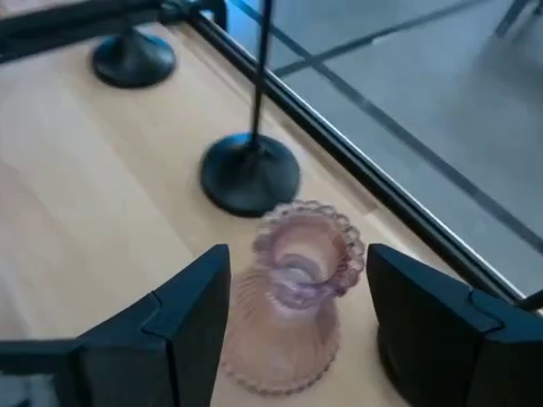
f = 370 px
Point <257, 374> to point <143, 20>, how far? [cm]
My estimate is 57.3cm.
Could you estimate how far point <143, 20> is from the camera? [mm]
572mm, roughly.
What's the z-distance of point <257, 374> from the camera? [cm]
Roughly 18.0cm.
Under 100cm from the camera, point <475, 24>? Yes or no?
no
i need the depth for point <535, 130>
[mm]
It's roughly 1938mm from the lens.
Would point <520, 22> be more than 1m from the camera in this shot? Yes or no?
yes
